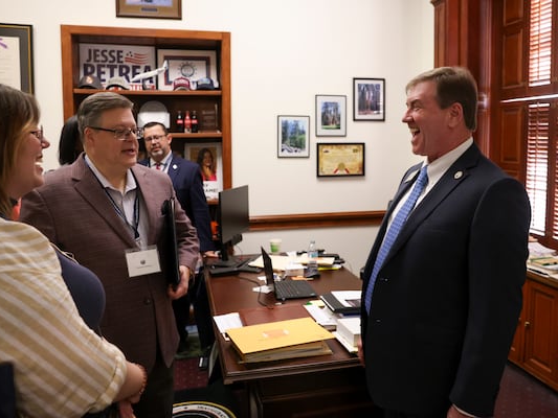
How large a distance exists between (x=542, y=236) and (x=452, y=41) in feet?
5.43

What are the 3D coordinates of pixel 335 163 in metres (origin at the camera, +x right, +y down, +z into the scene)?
(0.53, -0.43, 4.48)

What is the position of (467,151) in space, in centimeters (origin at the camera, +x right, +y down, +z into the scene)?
(61, -19, 154)

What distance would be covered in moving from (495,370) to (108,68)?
3.80 metres

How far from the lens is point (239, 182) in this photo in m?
4.29

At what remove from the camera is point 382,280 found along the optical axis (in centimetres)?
156

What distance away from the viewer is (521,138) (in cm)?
353

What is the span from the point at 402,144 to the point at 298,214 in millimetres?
1235

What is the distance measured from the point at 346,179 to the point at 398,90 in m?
0.99

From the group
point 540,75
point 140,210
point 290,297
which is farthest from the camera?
point 540,75

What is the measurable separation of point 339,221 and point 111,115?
10.1ft

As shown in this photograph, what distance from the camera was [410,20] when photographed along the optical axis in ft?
14.7

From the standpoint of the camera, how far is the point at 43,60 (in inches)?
151

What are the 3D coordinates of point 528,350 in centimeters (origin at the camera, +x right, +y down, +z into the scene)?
(165, 94, 317)

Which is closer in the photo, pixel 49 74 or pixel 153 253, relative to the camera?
pixel 153 253

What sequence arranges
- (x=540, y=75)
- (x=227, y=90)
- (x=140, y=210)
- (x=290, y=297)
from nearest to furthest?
(x=140, y=210) → (x=290, y=297) → (x=540, y=75) → (x=227, y=90)

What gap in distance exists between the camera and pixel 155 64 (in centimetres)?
413

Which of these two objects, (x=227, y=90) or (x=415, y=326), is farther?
(x=227, y=90)

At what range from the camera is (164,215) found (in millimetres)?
1880

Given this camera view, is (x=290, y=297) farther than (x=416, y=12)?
No

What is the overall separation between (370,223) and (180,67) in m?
2.29

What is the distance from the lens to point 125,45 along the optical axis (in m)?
4.04

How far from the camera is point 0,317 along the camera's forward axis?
2.61 feet
